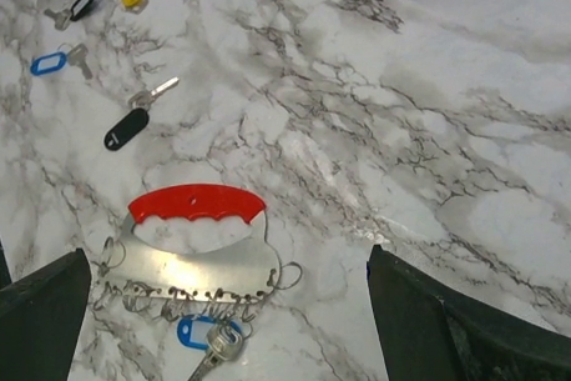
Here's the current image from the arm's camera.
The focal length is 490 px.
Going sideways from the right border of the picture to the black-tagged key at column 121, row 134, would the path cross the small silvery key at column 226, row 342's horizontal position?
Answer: yes
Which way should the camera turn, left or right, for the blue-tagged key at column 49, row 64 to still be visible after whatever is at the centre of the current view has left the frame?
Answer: left
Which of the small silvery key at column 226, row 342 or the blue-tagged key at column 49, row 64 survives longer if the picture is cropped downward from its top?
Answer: the small silvery key
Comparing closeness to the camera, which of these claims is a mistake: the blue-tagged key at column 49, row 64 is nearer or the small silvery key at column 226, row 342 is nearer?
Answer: the blue-tagged key is nearer
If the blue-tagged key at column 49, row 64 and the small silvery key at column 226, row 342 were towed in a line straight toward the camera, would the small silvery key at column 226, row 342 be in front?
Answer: yes
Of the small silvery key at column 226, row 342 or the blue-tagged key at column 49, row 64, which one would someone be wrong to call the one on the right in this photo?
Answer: the blue-tagged key
